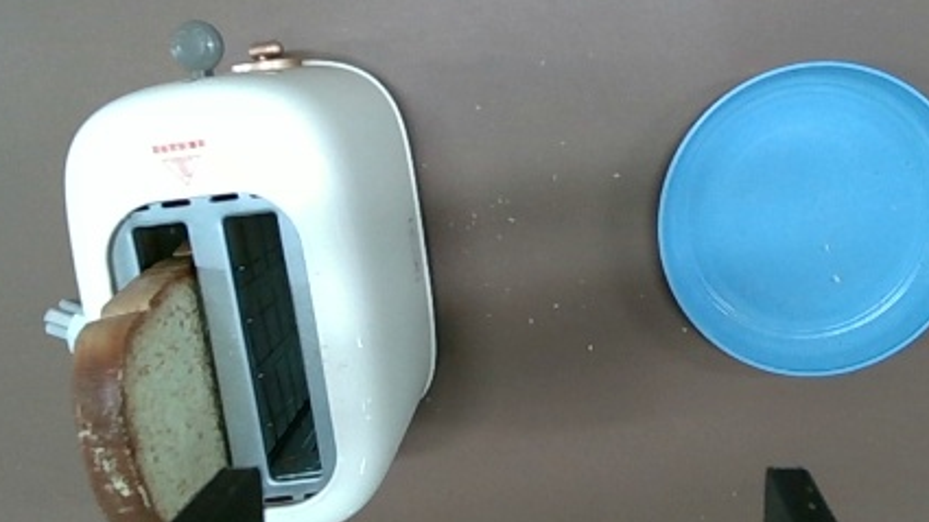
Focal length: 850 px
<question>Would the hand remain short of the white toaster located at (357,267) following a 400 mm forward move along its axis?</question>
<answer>No.</answer>
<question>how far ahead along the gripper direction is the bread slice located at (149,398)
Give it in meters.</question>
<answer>Approx. 0.171 m.</answer>
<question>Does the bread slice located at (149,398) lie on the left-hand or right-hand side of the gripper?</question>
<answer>Left.</answer>
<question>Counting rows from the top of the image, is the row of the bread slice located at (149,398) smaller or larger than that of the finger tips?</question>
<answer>Smaller.</answer>
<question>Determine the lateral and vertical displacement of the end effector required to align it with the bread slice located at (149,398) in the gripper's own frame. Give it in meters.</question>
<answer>Left: 0.160 m, down: 0.047 m.</answer>
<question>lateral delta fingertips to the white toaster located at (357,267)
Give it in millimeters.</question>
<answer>Left: 88 mm.</answer>
